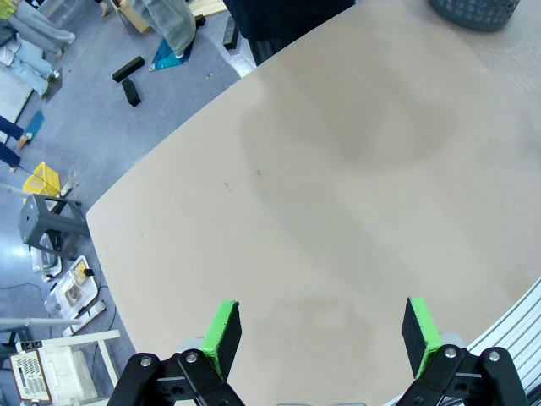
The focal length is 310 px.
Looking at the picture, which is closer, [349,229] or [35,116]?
[349,229]

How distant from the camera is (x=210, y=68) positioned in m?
1.74

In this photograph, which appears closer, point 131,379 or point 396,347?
point 131,379

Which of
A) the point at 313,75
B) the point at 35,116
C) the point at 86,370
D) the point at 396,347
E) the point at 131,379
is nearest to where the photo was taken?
the point at 131,379

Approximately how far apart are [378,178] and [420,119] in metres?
0.12

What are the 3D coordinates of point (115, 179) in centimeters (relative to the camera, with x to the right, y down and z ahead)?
(-97.7, -17.4, 176.6)

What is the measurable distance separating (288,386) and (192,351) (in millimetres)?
368

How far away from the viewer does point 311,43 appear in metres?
0.52

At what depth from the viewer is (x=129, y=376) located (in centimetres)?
8.6

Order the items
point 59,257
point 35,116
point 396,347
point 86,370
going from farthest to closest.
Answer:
1. point 35,116
2. point 59,257
3. point 86,370
4. point 396,347

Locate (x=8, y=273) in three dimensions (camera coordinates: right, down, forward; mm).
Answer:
(-2370, 602, 2000)

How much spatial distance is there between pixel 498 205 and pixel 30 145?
3352 mm

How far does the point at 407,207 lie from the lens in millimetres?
405

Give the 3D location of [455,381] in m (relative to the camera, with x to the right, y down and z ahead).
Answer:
(0.065, 0.061, 0.080)

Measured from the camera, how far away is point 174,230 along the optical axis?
0.51m

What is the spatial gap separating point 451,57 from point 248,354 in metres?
0.60

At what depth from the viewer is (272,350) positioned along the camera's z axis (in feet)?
1.37

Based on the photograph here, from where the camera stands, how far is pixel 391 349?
366 millimetres

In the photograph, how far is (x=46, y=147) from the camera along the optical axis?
2.16 meters

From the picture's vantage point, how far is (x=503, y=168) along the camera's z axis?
0.37 metres

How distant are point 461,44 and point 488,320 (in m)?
0.47

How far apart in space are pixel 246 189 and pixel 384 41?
36.5 cm
